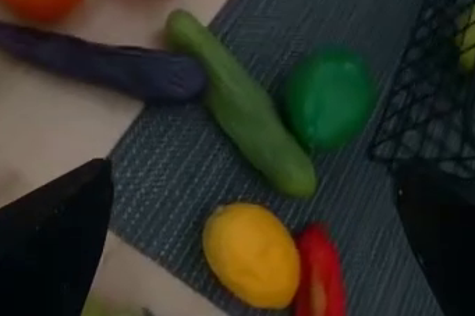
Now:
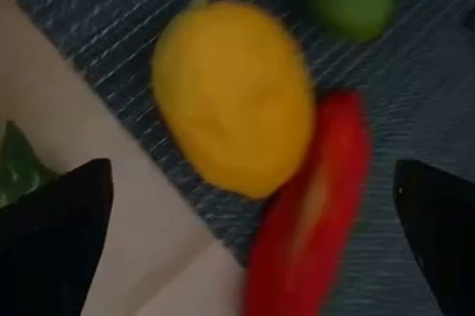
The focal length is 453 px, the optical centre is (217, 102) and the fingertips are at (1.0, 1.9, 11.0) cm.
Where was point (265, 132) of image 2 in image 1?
[276, 266]
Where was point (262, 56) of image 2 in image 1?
[260, 229]
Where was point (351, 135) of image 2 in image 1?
[324, 251]
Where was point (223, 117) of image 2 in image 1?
[251, 265]
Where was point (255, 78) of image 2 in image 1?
[261, 241]
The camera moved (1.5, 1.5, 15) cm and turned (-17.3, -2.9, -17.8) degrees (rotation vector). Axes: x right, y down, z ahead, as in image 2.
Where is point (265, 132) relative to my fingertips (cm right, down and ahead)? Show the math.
In image 1: (276, 266)
Lens distortion: small
Corrected for the turn = (276, 266) rotated by (17.3, 2.9, 17.8) degrees = (265, 138)
Disparity in y = 138 - 132 = 6 px, too small to triangulate
Depth by eye ≈ 15.3 cm
Right of the camera = (x - centre x) · depth / focal length = (265 - 217) · 15.3 / 453 = 1.6 cm
Down from the camera = (y - centre y) · depth / focal length = (132 - 102) · 15.3 / 453 = 1.0 cm
From the fingertips = (right, down, depth) - fingertips = (1.6, 1.0, 15.3) - (1.0, 1.9, 11.0) = (0.6, -0.9, 4.3) cm
Is that point where the fingertips would close? no
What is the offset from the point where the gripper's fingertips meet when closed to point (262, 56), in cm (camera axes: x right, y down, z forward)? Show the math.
In image 1: (260, 229)
Lens distortion: small
Corrected for the turn = (260, 229) rotated by (17.3, 2.9, 17.8) degrees = (262, 102)
Disparity in y = 102 - 56 = 46 px
Pixels from centre = 102 - 102 = 0 px
Depth = (focal length · move down - pixels from centre · move ahead) / disparity = (453 · 1.5 - 0 · 15) / 46 = (679.5 - 0) / 46 = 679.5 / 46 = 14.8 cm
Right of the camera = (x - centre x) · depth / focal length = (262 - 217) · 14.8 / 453 = 1.5 cm
Down from the camera = (y - centre y) · depth / focal length = (56 - 102) · 14.8 / 453 = -1.5 cm
From the fingertips = (right, down, depth) - fingertips = (1.5, -1.5, 14.8) - (1.0, 1.9, 11.0) = (0.5, -3.4, 3.8) cm
Is that point where the fingertips would close? no
